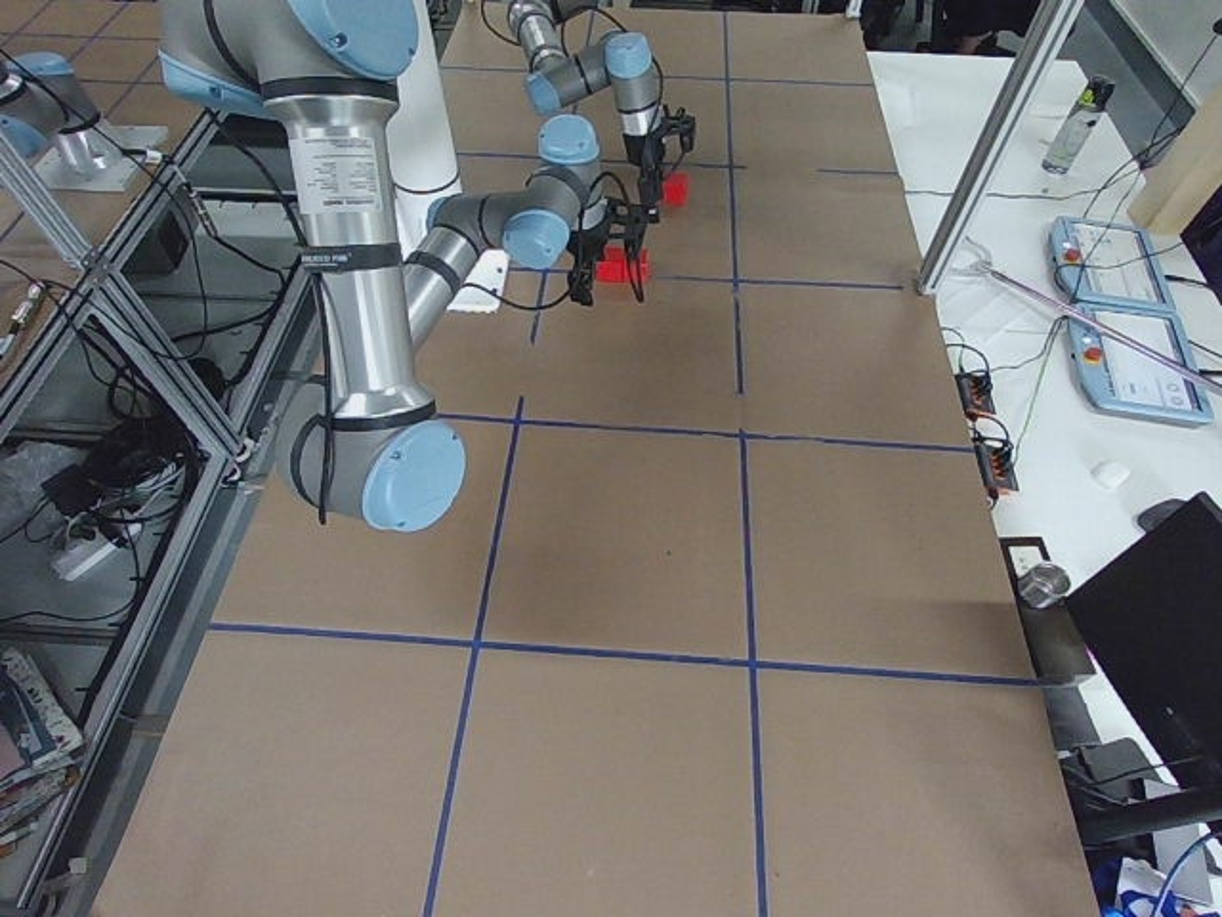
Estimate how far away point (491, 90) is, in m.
1.885
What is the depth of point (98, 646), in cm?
177.3
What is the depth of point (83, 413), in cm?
217.4
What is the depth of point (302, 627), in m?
1.038
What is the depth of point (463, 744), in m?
0.944
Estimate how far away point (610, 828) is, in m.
0.889
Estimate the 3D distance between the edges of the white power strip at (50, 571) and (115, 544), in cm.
16.9
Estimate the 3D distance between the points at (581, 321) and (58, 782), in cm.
152.1
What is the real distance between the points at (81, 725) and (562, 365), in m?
1.411
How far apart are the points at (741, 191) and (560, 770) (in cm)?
129.7
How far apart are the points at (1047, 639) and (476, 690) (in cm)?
85.2
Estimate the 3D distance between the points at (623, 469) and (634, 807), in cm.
51.5
